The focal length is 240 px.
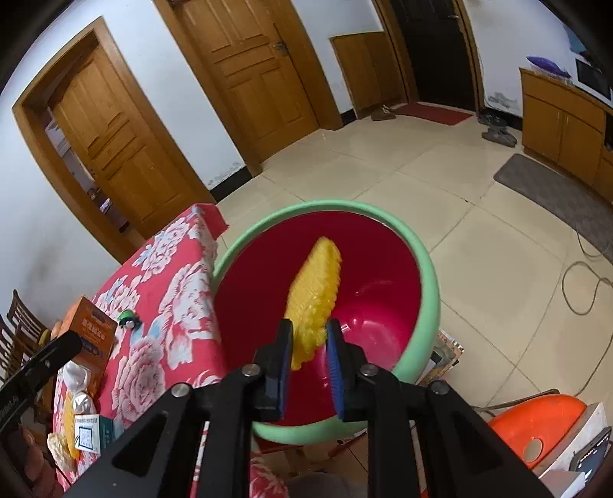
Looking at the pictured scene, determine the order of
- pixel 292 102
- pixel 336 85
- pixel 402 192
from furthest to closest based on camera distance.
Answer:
1. pixel 292 102
2. pixel 336 85
3. pixel 402 192

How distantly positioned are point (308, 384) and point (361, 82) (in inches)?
94.53

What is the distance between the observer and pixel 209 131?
1400mm

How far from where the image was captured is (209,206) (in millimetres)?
428

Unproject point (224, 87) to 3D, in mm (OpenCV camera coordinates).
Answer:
(-668, -1438, 1400)

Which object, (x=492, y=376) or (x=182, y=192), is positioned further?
(x=182, y=192)

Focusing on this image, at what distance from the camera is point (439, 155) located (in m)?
1.142

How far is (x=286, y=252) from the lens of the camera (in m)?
0.310

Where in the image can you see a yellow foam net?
(316,297)

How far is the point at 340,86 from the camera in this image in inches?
65.21

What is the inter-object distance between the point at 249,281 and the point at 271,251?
49 mm

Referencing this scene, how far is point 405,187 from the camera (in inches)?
41.91

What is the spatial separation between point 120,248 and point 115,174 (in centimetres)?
66.6

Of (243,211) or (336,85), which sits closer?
(243,211)

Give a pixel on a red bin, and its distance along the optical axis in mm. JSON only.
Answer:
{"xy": [422, 268], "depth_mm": 158}

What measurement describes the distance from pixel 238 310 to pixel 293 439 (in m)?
0.195

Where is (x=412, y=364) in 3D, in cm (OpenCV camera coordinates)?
(6.2, 5.8, 12.1)

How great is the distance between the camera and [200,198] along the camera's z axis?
5.485 feet

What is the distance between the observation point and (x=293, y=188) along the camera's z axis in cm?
143.2
